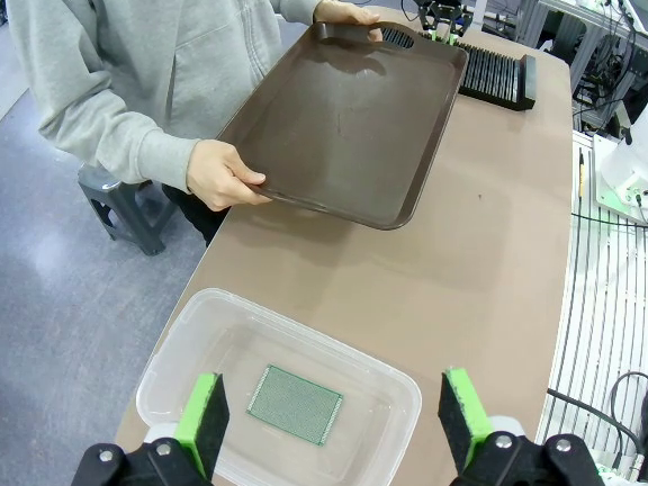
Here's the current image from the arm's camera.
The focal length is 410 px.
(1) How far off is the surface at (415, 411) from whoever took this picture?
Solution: 0.437 metres, roughly.
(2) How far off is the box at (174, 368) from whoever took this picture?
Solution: 0.506 metres, roughly.
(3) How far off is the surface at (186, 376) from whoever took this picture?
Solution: 0.541 metres, roughly.
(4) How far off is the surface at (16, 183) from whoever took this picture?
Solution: 1.879 metres, roughly.
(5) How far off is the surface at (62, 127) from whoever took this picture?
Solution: 0.487 metres, roughly.
